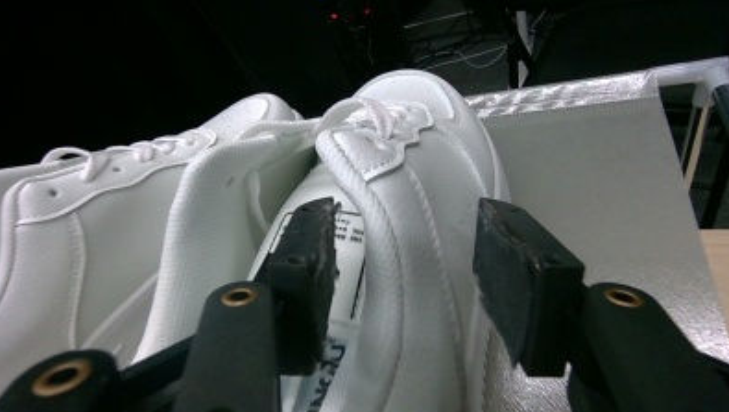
the camera and the spot at (678,394) less than 27mm apart?
No.
Estimate depth: the spot at (56,283).
Roughly 182mm.
what's the gap in depth from the spot at (122,292) to the spot at (488,113)
Roughly 53mm.
Kindly provide the distance between the spot at (488,113) and the spot at (122,292).
Roughly 231mm.
How much distance separates the camera from the spot at (561,69)?
Roughly 903mm.
